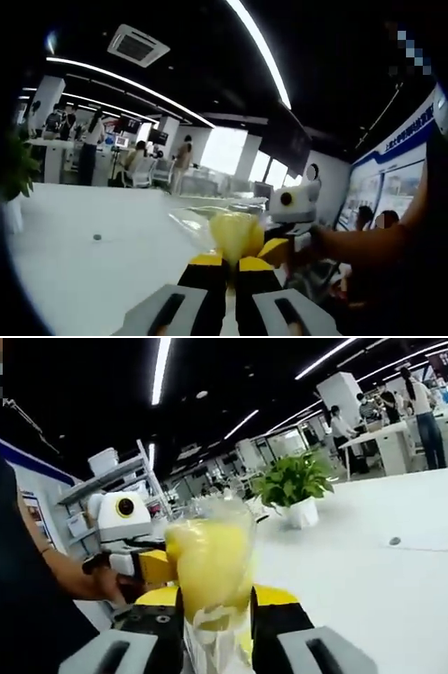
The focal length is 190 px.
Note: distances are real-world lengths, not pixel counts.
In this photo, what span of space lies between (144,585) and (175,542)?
0.148 metres

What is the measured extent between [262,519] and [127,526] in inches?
41.97

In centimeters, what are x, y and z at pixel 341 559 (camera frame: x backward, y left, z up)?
(-47.4, -35.0, -15.8)

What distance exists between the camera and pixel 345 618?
0.281 metres

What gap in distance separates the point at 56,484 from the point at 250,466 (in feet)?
16.678

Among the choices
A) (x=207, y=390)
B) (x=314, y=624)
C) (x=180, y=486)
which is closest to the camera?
(x=314, y=624)

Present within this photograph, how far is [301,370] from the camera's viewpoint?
3.109 meters

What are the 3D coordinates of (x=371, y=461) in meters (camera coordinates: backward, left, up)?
(-3.429, -3.497, 1.033)

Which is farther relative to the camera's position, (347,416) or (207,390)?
(347,416)

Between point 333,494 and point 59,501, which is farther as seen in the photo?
point 59,501

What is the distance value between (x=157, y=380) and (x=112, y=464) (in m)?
1.270

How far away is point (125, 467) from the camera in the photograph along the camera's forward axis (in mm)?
2115

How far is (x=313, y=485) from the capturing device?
0.707 m

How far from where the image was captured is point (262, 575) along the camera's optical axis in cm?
61.2

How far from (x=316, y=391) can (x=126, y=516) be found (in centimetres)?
626.4

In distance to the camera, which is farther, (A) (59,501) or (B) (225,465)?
(B) (225,465)

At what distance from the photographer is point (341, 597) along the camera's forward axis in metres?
0.343

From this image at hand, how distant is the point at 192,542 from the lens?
0.374 feet

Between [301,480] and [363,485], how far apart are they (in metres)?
0.533

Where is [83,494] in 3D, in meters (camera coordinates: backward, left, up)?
(-2.128, 1.961, 0.162)

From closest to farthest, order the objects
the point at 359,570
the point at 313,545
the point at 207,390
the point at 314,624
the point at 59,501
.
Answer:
the point at 314,624 → the point at 359,570 → the point at 313,545 → the point at 59,501 → the point at 207,390

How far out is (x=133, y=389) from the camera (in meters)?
2.161

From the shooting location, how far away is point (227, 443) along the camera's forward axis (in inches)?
230.88
